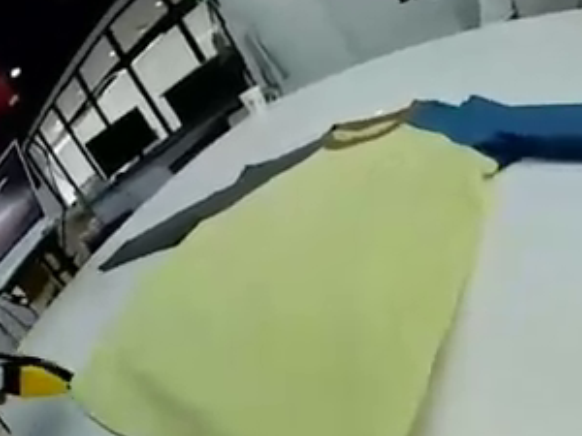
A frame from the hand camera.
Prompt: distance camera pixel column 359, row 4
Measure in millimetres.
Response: Depth: 2571 millimetres.

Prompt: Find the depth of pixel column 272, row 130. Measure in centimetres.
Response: It's about 86 centimetres away.

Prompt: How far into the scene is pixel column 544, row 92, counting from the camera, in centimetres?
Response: Its depth is about 37 centimetres.

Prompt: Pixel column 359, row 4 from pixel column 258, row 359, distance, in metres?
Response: Roughly 2.88 metres.

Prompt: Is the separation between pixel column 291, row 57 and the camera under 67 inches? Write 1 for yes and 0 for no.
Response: 0

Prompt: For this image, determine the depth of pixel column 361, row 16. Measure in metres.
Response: Approximately 2.62 metres.

